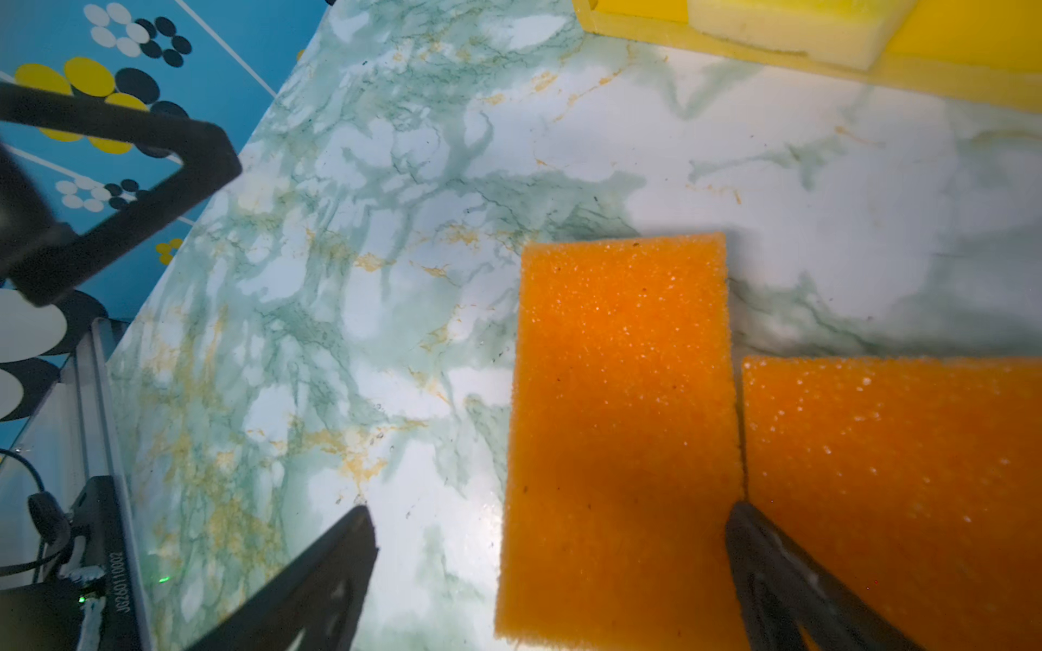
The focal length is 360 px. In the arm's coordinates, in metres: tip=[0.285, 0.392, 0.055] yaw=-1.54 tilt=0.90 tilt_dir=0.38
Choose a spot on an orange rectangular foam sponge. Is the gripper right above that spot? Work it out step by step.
Orange rectangular foam sponge: at (624, 464)
Spot straight below the gripper: (565, 518)
Error right in the image: about 0.018 m
Error up in the image: about 0.014 m
Image right, in the arm's axes = (cos(yaw), sin(yaw)) = (cos(-1.54), sin(-1.54)) = (0.031, -1.000)
Image up, in the arm's axes = (-sin(yaw), cos(yaw)) = (1.000, 0.031)
Move = error right * image right + error up * image up = 0.018 * (0.031, -1.000) + 0.014 * (1.000, 0.031) = (0.015, -0.018) m
Target = tip + move = (0.285, 0.392) + (0.015, -0.018) = (0.300, 0.374) m
Length of the move = sqrt(0.015^2 + (-0.018)^2) = 0.023 m
Lined up (within 0.02 m)? 0.023 >= 0.02, so no
